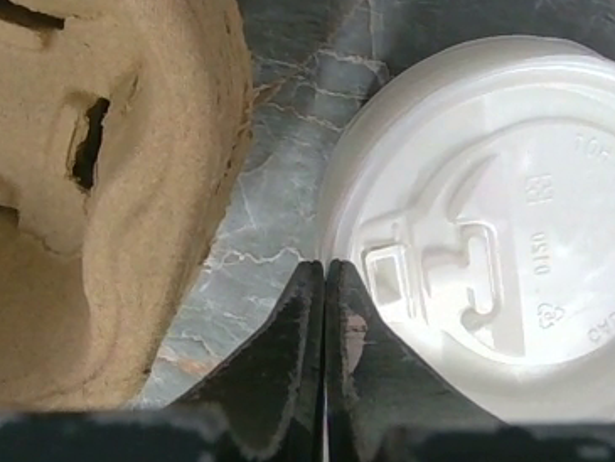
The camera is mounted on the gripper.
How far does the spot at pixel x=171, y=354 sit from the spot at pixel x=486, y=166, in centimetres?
Approximately 12 centimetres
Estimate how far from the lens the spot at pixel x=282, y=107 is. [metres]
Approximately 0.19 metres
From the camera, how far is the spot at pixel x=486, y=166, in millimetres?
Approximately 150 millimetres
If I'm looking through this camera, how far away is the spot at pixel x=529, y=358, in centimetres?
Approximately 17 centimetres
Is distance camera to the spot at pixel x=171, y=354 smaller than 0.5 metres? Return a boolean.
True
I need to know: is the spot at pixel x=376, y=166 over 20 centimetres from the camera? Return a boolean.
False
